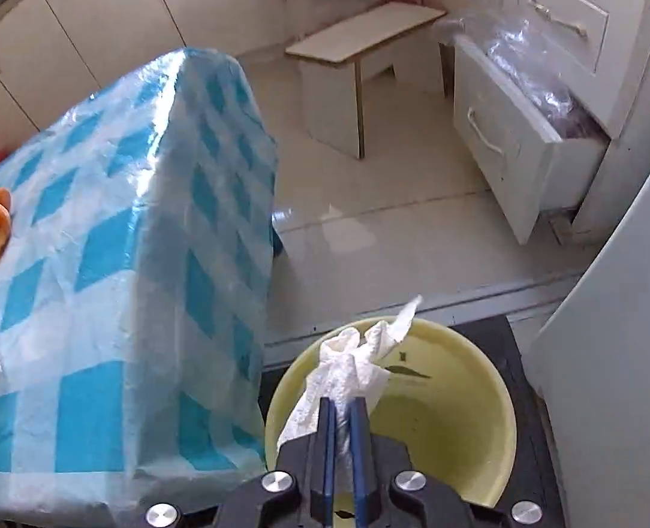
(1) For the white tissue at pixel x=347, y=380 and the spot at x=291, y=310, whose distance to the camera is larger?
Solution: Looks like the spot at x=291, y=310.
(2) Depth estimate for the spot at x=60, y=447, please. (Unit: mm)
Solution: Close to 140 mm.
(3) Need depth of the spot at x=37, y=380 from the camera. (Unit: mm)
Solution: Depth: 170 mm.
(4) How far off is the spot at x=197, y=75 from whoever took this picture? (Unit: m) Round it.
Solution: About 0.39 m from the camera.
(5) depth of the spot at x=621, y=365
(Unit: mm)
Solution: I'd estimate 238 mm.
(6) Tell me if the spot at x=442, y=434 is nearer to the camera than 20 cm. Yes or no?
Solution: No
